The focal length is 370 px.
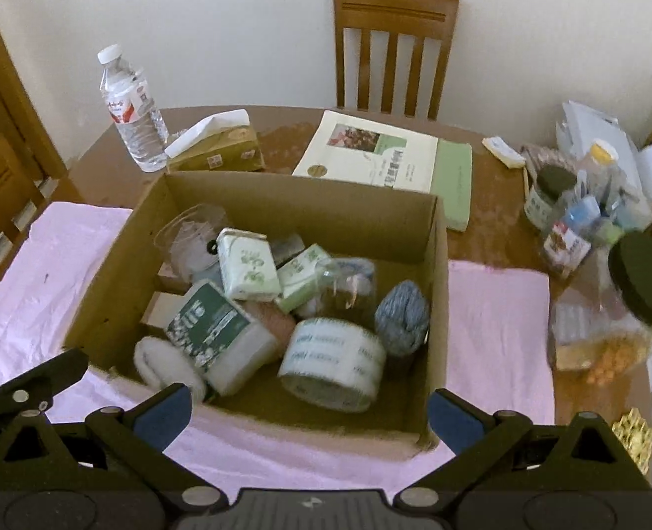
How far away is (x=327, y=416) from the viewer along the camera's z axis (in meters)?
0.30

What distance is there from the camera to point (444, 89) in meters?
1.12

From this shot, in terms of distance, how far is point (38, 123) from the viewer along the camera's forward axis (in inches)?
58.32

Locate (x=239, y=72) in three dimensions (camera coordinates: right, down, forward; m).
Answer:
(-0.314, -0.736, 1.235)

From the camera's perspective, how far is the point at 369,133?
0.52m

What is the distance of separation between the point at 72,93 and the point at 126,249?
1741 mm

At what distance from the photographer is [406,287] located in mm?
297

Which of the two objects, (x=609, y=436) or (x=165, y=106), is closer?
(x=609, y=436)

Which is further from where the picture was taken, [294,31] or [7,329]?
[294,31]

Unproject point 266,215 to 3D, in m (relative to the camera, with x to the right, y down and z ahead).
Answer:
(-0.062, -0.052, 0.381)

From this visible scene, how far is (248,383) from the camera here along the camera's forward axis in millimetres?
319

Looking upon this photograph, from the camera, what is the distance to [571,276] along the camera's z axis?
1.270ft

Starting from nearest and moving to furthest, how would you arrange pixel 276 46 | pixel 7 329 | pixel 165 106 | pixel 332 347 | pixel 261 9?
pixel 332 347 → pixel 7 329 → pixel 261 9 → pixel 276 46 → pixel 165 106

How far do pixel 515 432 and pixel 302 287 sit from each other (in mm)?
252

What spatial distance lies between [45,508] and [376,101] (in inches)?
52.06

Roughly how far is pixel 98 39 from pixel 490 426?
1775 millimetres

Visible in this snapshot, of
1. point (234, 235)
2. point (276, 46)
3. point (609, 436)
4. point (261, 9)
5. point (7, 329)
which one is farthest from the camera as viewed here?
point (276, 46)

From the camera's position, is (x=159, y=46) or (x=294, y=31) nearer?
(x=294, y=31)

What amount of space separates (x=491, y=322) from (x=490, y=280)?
0.180 ft

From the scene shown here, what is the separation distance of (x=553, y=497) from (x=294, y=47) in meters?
1.34

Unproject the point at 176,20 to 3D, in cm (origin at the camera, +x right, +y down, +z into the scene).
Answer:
(-53.5, -92.9, 106.9)

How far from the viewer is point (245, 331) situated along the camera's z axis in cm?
27.6

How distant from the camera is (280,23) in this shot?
1053mm
